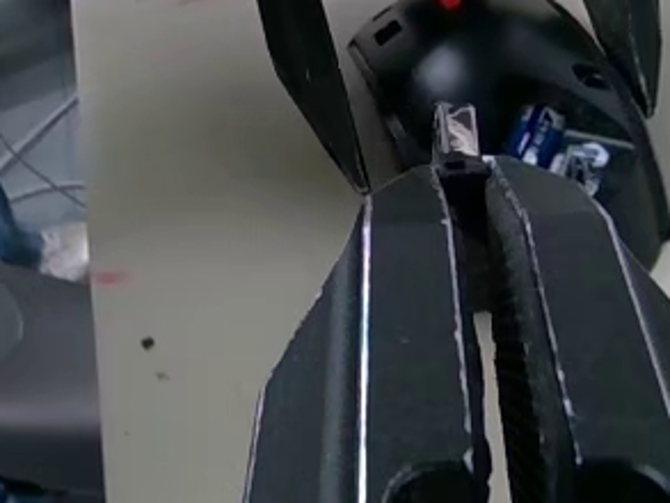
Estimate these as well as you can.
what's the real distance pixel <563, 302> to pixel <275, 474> 2.5 centimetres
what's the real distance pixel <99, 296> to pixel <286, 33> 8.4 centimetres
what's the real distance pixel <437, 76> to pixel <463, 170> 12.7 centimetres
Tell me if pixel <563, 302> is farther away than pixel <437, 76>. nope
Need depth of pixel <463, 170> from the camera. 9.2 centimetres
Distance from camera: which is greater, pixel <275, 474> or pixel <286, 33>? pixel <286, 33>
